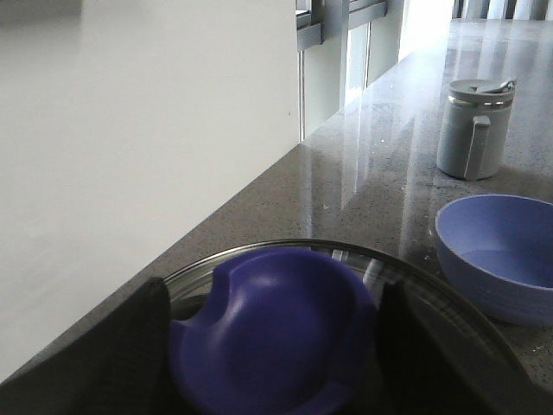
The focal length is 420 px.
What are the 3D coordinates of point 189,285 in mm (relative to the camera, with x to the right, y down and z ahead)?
(-43, 48, 212)

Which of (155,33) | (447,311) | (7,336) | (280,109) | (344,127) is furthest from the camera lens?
(344,127)

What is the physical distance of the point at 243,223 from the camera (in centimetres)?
52.1

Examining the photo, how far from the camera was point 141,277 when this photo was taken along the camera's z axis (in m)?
0.44

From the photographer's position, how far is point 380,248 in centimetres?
47.0

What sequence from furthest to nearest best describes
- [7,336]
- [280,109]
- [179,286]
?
1. [280,109]
2. [7,336]
3. [179,286]

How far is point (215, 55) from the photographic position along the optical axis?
0.49 m

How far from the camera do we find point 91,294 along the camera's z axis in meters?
0.40

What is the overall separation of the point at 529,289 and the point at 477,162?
29.3cm

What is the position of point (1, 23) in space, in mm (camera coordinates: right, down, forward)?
(-180, -109, 280)

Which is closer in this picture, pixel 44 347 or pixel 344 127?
pixel 44 347

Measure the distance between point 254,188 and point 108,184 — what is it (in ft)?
0.82

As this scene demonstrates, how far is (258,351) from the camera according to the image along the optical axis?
0.336 feet

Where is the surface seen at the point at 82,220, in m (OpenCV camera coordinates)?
(-0.168, 0.026, 0.370)

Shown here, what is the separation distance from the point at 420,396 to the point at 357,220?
44.5 cm

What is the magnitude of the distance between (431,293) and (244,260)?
115 mm

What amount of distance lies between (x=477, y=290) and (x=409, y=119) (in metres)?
0.53

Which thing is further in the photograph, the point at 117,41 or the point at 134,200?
the point at 134,200

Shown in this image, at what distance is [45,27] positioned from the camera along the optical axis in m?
0.31

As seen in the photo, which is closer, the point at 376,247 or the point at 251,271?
the point at 251,271

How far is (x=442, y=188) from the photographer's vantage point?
1.908ft

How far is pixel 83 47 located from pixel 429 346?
1.128ft

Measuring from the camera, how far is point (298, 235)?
1.624ft
